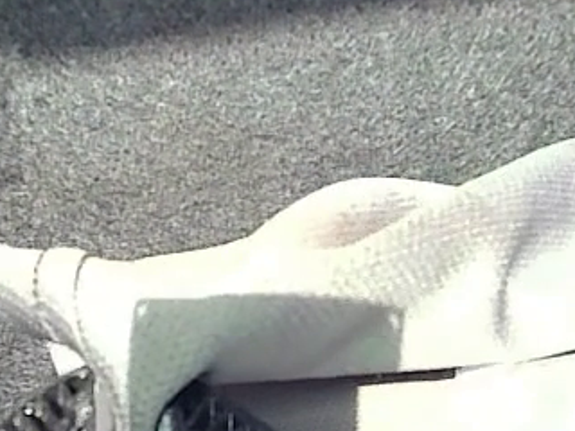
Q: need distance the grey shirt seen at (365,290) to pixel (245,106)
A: 5.3 centimetres
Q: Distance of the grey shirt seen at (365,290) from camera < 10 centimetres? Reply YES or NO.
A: NO
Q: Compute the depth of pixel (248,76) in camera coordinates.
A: 18.3 centimetres
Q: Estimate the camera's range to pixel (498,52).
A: 18.8 centimetres
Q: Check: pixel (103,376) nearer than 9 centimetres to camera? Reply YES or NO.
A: NO
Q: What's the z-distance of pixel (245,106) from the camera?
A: 18.4 centimetres
